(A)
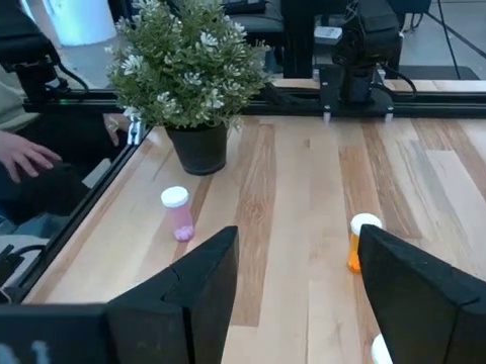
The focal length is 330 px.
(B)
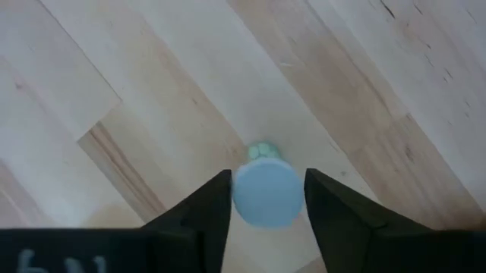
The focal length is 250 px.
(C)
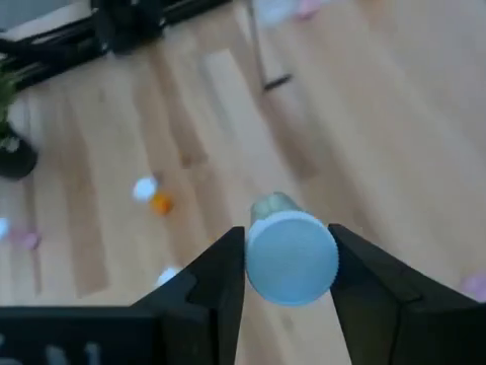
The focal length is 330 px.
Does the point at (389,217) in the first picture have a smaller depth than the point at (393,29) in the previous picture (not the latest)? no
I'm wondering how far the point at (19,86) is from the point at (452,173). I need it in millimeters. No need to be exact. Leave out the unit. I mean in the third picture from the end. 798
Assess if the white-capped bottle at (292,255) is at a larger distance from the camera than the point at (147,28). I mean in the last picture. no
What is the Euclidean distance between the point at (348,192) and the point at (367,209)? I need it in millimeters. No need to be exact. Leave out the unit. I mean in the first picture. 38
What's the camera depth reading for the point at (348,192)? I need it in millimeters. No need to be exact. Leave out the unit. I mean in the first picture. 416
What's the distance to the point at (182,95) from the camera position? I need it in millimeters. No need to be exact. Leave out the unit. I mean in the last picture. 517
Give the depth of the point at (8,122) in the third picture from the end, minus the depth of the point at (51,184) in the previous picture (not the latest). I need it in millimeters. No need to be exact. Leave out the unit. 522
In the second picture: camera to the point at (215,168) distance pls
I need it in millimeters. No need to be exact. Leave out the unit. 156
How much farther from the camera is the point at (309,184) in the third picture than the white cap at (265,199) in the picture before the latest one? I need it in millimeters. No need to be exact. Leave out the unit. 319
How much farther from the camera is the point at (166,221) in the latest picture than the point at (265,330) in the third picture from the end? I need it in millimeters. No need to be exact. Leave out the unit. 148
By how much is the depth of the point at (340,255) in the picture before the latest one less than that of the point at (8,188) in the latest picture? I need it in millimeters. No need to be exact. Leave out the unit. 433
